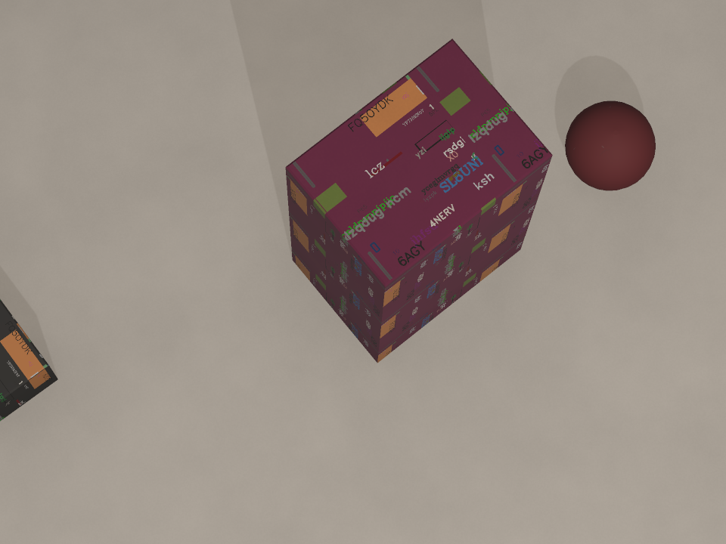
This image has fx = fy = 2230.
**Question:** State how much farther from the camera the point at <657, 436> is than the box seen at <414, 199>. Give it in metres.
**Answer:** 0.14 m.

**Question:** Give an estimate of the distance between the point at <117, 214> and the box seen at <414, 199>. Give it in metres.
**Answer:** 0.22 m.

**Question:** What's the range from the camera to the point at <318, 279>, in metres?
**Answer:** 1.04 m.

